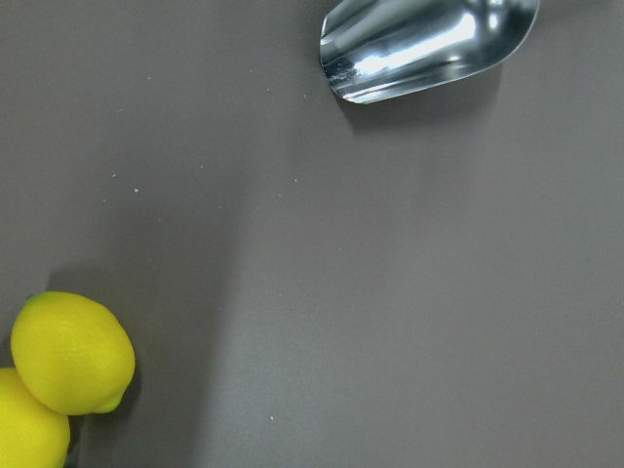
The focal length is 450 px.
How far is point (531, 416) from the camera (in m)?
0.345
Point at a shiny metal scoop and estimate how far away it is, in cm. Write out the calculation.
Pixel: (429, 45)
Edge pixels: (319, 52), (513, 52)
Apparent size = 513 − 319 = 194 px
True size ≈ 13.0 cm
Depth = focal length × true size ÷ apparent size = 450 × 13.0 ÷ 194 = 30.2 cm
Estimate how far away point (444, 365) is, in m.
0.342
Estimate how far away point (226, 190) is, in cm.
33.4
